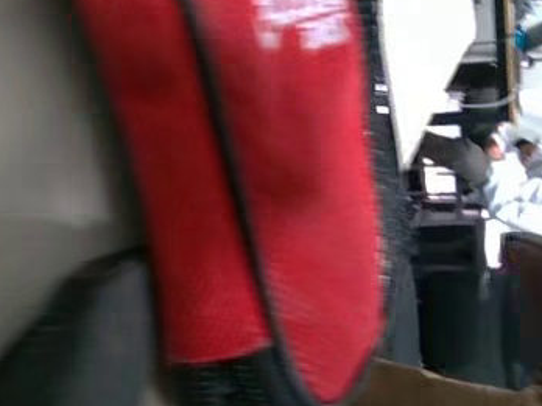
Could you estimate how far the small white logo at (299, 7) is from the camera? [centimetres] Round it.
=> Approximately 10 centimetres.
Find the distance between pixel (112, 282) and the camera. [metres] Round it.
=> Approximately 0.09 metres.
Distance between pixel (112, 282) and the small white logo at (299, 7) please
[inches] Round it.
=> Approximately 2 inches.
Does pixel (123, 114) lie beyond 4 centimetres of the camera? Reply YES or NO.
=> YES.
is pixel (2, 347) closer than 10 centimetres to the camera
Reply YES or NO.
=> YES.
